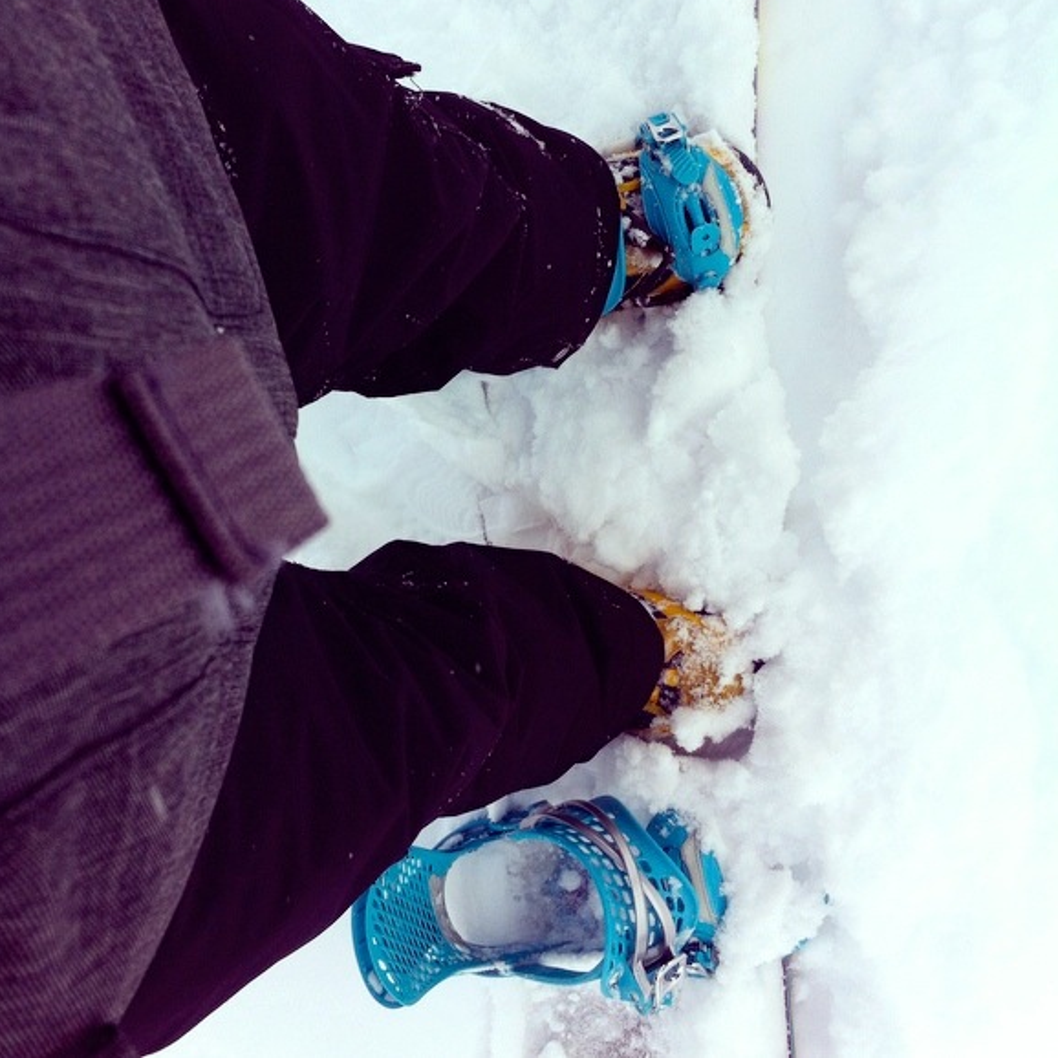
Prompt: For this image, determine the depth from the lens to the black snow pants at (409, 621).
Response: In this image, the depth of the black snow pants at (409, 621) is roughly 86.4cm.

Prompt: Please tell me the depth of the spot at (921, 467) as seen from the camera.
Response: The distance from the camera to the spot at (921, 467) comes out to 105.2cm.

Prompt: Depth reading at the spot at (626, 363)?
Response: The spot at (626, 363) lies at roughly 114.1cm from the camera.

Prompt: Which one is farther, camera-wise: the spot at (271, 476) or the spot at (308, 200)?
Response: Between the spot at (308, 200) and the spot at (271, 476), the one that lies farther from the camera is the spot at (308, 200).

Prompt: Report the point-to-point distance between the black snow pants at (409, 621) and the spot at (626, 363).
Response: Going straight from the black snow pants at (409, 621) to the spot at (626, 363) covers 37.0cm.

